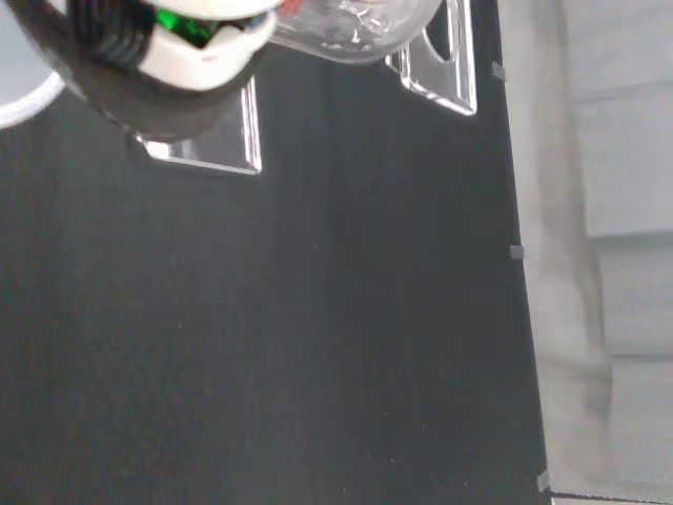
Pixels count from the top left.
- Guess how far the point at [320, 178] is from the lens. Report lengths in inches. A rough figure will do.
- 20 inches
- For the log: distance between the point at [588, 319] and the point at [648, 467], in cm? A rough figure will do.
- 20 centimetres
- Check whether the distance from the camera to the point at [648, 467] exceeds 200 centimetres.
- no
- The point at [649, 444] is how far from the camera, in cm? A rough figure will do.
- 84 centimetres
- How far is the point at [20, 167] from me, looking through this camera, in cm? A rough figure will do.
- 32 centimetres
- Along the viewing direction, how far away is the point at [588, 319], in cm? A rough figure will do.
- 87 centimetres
